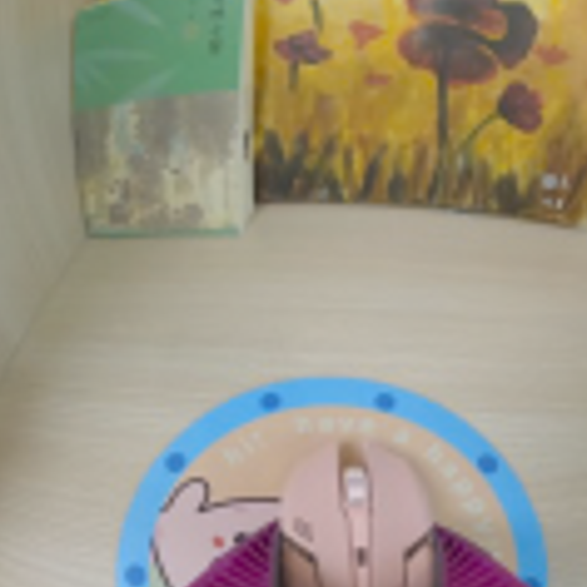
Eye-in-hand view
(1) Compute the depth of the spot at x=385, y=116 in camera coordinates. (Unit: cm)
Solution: Depth: 35.8 centimetres.
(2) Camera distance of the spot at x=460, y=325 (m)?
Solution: It's roughly 0.285 metres from the lens.
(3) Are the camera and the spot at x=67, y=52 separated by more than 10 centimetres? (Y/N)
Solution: Y.
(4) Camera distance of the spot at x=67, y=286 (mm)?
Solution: The depth is 356 millimetres.
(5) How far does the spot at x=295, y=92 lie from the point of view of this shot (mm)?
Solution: Close to 360 millimetres.
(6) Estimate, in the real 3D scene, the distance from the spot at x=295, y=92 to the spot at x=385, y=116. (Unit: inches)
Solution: About 3.2 inches, straight-line.
